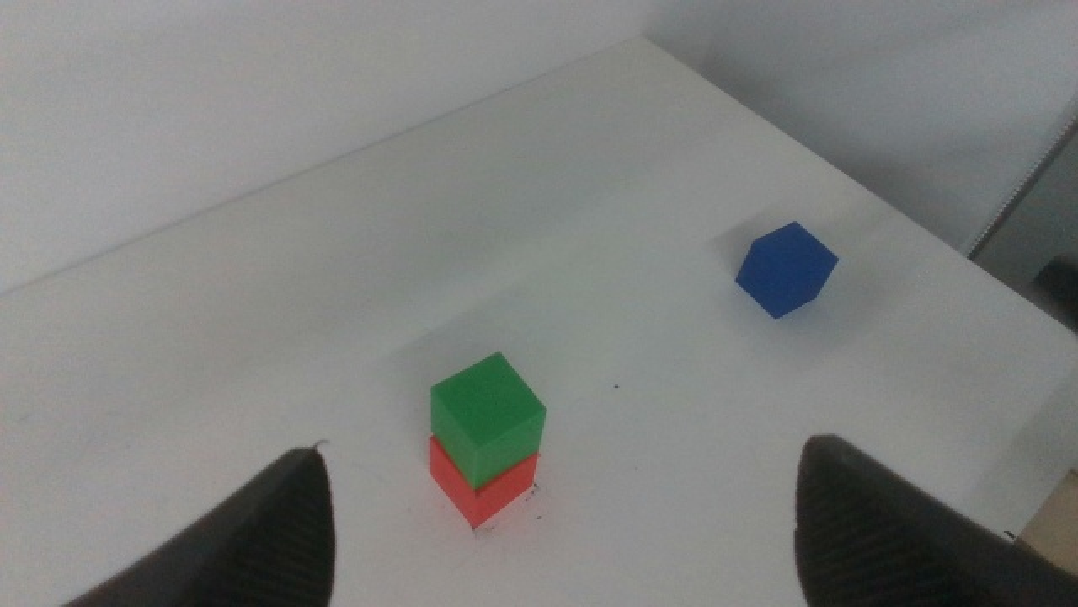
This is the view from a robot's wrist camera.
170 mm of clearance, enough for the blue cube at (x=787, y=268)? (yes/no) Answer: Yes.
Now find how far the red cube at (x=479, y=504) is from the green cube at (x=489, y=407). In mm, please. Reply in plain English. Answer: The green cube at (x=489, y=407) and the red cube at (x=479, y=504) are 82 mm apart.
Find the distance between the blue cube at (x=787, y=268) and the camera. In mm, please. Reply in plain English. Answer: The camera is separated from the blue cube at (x=787, y=268) by 613 mm.
